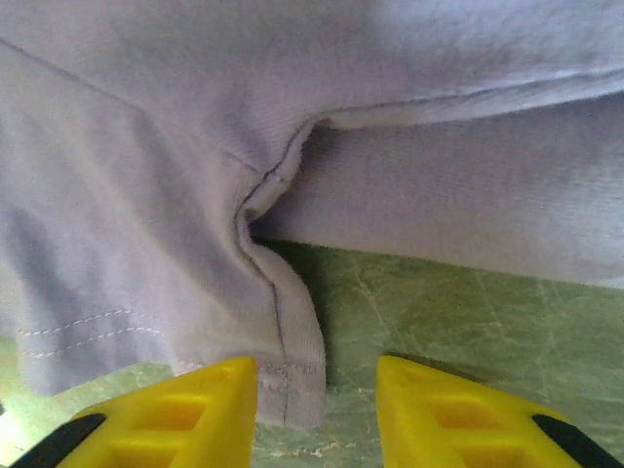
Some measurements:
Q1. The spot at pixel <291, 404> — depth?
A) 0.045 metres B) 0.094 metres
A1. B) 0.094 metres

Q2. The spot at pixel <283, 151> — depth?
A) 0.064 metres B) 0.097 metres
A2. A) 0.064 metres

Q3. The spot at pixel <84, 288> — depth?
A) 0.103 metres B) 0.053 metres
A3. A) 0.103 metres

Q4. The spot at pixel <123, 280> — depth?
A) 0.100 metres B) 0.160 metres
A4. A) 0.100 metres

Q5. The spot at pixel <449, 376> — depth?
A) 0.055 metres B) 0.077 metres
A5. B) 0.077 metres

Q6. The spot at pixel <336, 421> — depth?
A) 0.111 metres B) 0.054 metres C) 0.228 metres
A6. A) 0.111 metres

